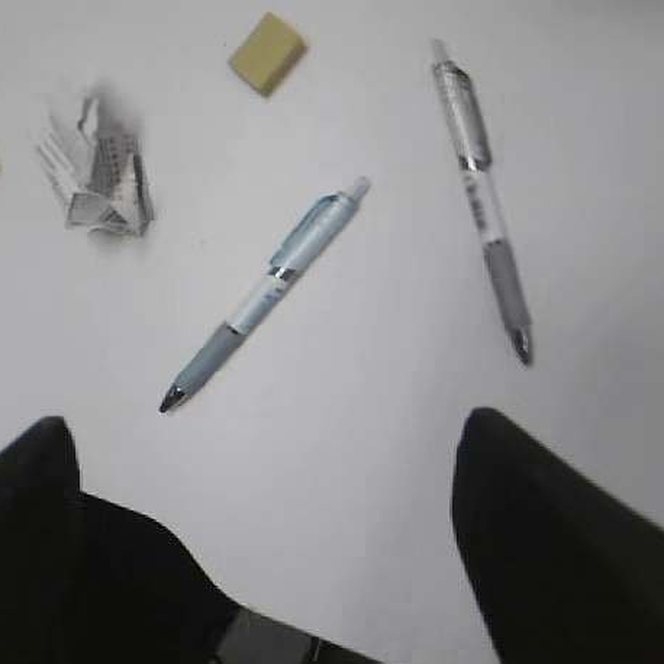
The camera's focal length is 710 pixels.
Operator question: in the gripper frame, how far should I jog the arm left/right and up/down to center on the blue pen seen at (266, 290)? Right by 0.2 centimetres; down by 4.9 centimetres.
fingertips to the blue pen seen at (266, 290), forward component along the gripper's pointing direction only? 20.4 centimetres.
